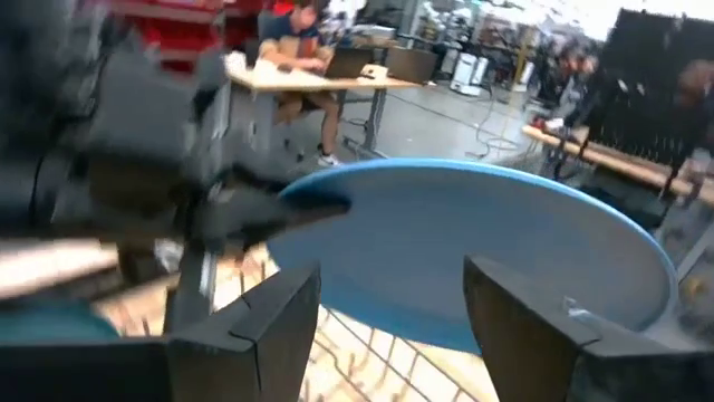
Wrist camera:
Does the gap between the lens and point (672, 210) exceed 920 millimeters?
Yes.
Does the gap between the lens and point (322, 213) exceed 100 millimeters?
Yes.
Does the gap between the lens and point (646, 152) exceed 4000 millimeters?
No.
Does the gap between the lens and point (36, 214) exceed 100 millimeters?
Yes.
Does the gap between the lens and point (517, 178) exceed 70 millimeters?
Yes.
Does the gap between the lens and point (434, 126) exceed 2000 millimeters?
Yes.
